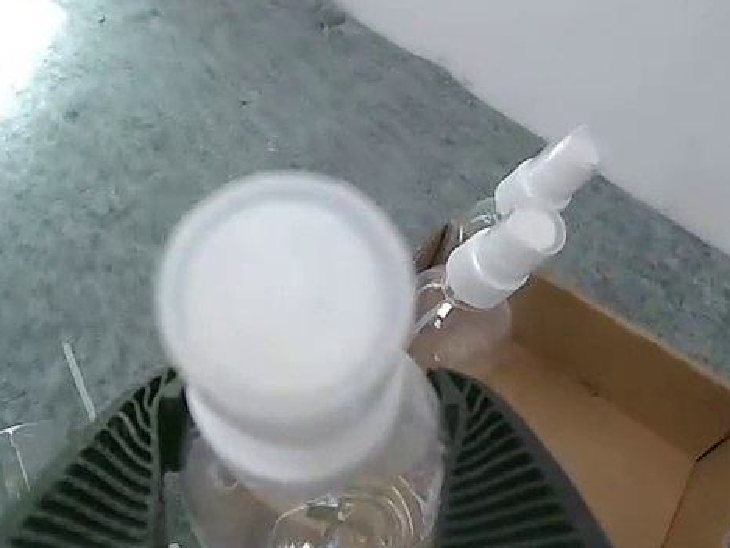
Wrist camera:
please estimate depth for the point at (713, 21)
About 40.7 centimetres from the camera.
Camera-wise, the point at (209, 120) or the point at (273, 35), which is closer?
The point at (209, 120), it seems.
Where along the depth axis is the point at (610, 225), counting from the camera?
Around 46.5 centimetres.
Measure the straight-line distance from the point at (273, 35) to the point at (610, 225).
Somewhere around 27.5 centimetres.
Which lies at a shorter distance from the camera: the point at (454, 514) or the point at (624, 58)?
The point at (454, 514), by the look of it.
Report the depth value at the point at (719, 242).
Its depth is about 48.2 centimetres.
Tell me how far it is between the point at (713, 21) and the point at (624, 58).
It comes to 5.8 centimetres.
